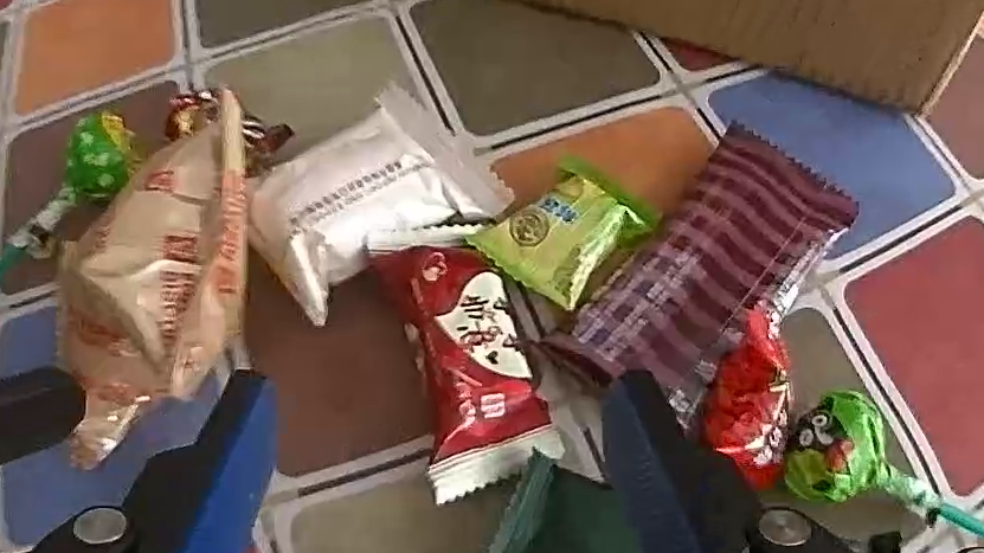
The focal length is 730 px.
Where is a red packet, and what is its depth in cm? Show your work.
Location: (473, 357)
Opposite edges: (439, 249), (498, 479)
Apparent span = √((498 - 439)² + (479 - 249)²) = 237 px
True span ≈ 5.3 cm
Depth = focal length × true span / apparent span = 730 × 5.3 / 237 = 16.3 cm
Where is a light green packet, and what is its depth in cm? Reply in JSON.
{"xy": [567, 232], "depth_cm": 17.3}
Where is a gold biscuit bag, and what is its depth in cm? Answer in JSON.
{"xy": [159, 285], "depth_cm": 13.3}
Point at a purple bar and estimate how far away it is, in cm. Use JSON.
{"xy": [703, 285], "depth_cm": 16.8}
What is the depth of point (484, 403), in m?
0.145
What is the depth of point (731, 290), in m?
0.166
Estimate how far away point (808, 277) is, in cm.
17.7
